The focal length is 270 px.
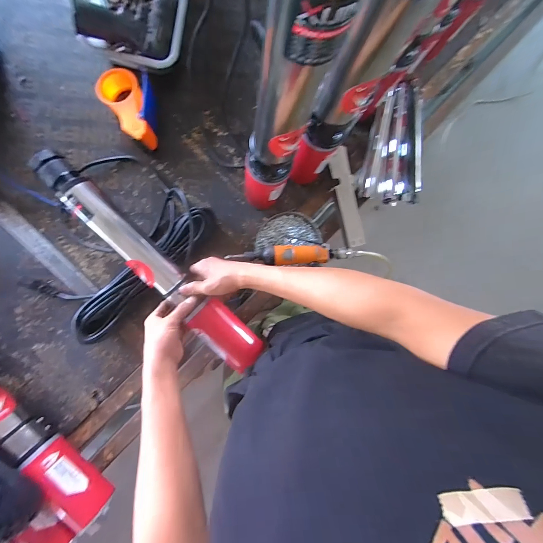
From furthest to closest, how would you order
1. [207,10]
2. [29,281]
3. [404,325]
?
[29,281], [207,10], [404,325]

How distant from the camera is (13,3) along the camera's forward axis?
571 millimetres

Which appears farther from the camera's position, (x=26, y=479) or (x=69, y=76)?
(x=69, y=76)

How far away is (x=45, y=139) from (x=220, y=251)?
0.437 m

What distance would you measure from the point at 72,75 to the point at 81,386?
65.4cm

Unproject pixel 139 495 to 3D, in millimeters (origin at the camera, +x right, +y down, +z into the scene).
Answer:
(-168, 286, 340)

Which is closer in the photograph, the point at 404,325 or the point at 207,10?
the point at 404,325

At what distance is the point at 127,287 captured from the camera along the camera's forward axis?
53.5 centimetres

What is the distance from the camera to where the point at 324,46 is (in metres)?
0.191

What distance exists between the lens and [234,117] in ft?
1.896

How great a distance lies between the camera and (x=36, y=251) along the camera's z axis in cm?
54.7

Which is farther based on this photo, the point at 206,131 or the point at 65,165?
the point at 206,131

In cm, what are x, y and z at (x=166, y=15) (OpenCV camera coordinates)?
(-21.0, -51.4, 53.4)

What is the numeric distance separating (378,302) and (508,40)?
0.878m

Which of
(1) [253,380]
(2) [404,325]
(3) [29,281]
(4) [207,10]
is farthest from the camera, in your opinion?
(3) [29,281]

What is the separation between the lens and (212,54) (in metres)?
0.504

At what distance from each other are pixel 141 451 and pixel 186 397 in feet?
2.741

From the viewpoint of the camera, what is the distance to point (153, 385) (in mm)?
410

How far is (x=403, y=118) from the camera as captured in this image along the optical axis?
0.618 meters

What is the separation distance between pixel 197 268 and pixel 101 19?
496 mm

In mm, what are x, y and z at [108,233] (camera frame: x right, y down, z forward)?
(-291, -67, 474)

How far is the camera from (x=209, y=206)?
586 mm

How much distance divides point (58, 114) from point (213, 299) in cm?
51.2
